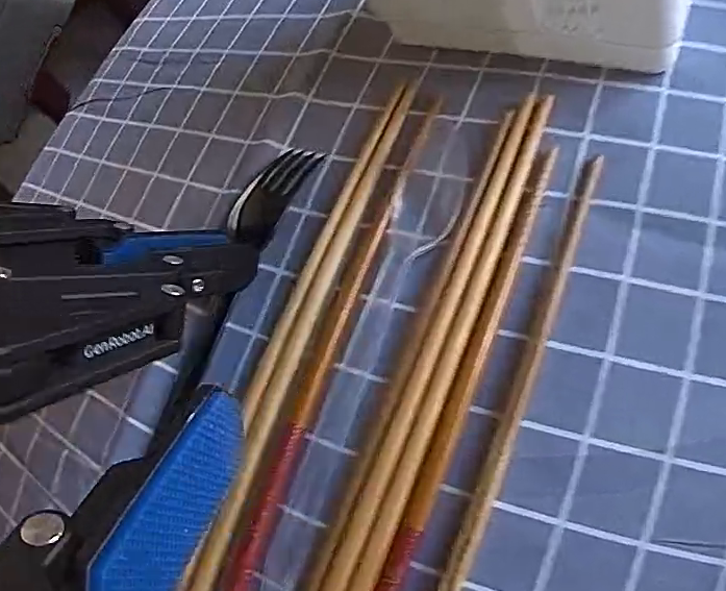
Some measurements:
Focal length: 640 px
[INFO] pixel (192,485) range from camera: 0.103 m.
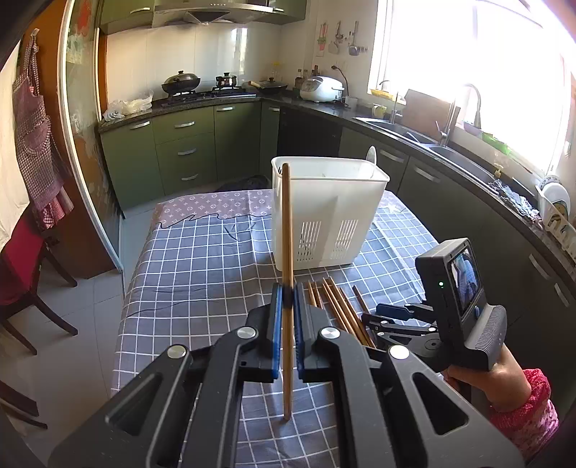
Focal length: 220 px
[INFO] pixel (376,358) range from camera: 0.072 m.
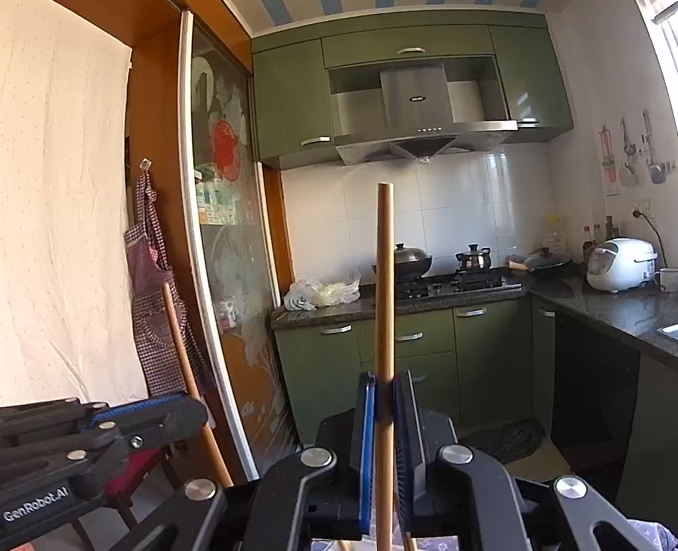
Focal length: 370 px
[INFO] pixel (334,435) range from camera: 0.096 m.
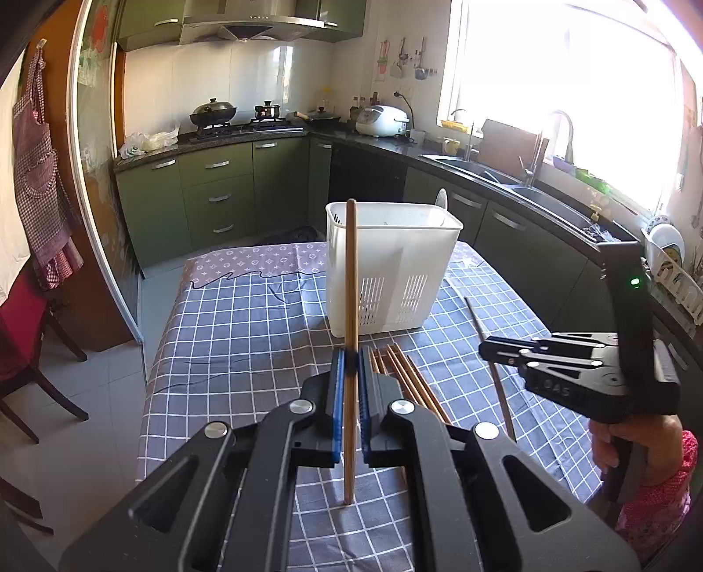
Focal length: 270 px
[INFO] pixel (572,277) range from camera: 0.621 m.
